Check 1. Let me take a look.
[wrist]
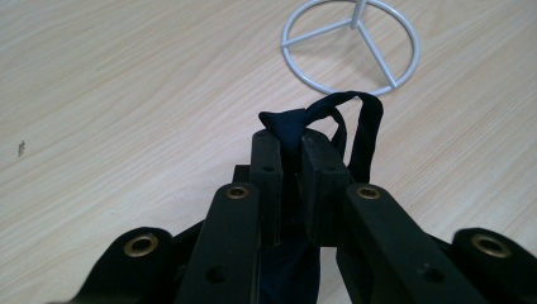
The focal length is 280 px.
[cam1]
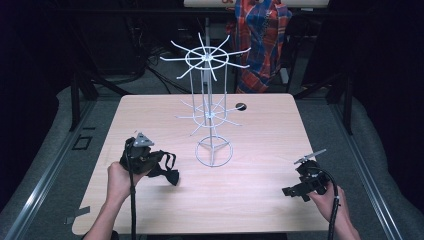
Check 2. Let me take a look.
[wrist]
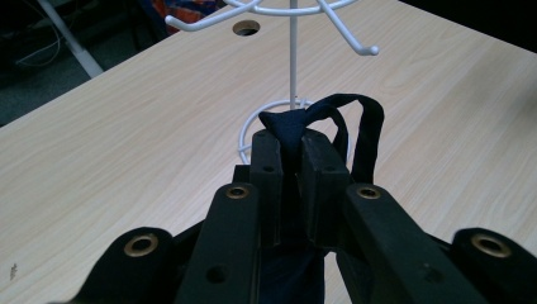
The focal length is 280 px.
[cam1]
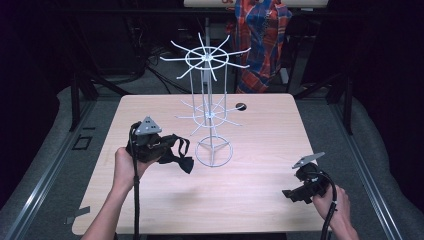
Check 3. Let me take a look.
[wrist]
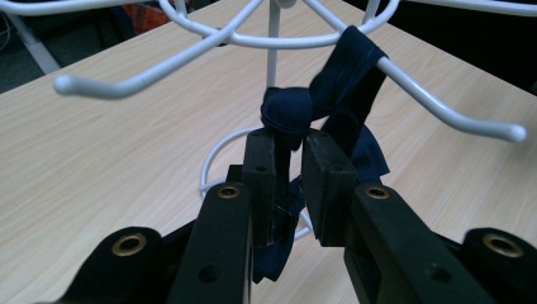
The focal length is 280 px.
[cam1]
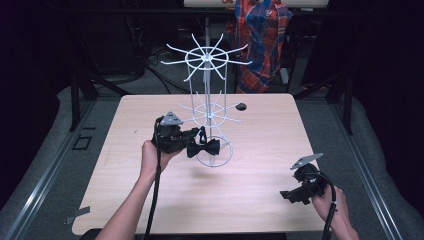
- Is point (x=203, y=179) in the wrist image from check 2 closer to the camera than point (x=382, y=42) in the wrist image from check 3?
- yep
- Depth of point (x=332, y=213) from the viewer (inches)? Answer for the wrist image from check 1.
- 3.3 inches
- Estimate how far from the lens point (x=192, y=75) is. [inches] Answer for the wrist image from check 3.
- 14.8 inches
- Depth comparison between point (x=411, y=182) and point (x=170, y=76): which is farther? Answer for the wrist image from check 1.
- point (x=170, y=76)
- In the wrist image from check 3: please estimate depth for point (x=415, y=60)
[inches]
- 16.7 inches
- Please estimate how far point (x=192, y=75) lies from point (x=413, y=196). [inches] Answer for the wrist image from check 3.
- 12.3 inches
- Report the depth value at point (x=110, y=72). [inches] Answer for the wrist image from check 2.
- 17.4 inches
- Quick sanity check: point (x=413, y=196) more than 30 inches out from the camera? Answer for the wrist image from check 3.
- nope
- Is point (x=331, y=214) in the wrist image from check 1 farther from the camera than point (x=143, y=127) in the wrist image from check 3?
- nope
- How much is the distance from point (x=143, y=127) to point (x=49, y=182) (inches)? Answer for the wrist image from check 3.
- 4.2 inches
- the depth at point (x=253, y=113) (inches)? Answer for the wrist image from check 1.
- 10.0 inches
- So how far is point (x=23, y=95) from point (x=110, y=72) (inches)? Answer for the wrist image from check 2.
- 55.0 inches
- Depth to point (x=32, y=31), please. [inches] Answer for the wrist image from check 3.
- 53.9 inches
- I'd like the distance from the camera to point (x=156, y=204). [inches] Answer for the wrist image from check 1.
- 8.8 inches
